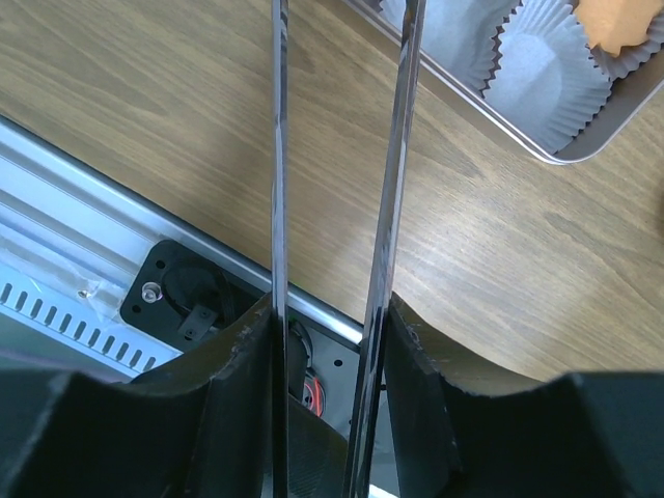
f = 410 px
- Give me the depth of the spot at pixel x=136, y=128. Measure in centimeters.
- Estimated at 24.5 centimeters.
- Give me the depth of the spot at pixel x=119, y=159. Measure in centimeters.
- Estimated at 25.2 centimeters.
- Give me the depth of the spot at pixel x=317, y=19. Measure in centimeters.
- Estimated at 22.4 centimeters.
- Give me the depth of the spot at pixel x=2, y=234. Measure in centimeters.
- Estimated at 26.9 centimeters.
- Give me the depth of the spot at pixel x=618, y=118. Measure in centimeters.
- Estimated at 19.3 centimeters.
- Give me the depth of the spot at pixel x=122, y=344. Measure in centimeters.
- Estimated at 29.8 centimeters.
